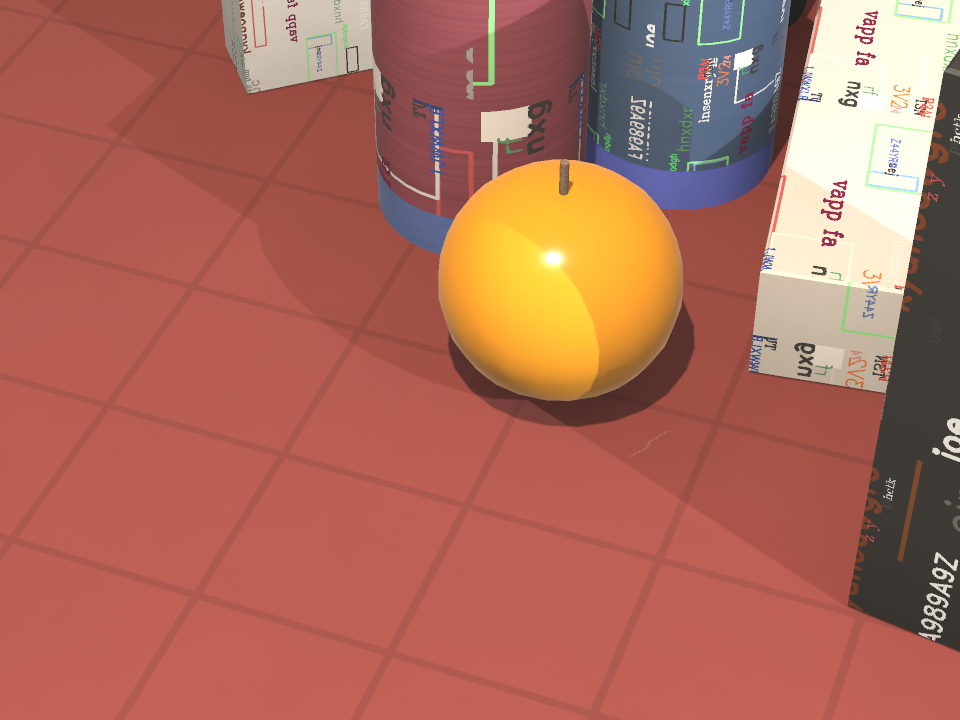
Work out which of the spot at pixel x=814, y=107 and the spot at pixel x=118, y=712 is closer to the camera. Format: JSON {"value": "spot at pixel x=118, y=712"}
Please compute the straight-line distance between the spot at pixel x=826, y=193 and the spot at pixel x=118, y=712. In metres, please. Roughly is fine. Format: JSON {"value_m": 0.24}
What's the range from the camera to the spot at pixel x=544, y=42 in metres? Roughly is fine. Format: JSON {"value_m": 0.60}
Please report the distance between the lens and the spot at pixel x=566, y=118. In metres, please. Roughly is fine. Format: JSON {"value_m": 0.63}
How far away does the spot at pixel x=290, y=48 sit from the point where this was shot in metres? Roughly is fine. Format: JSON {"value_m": 0.70}
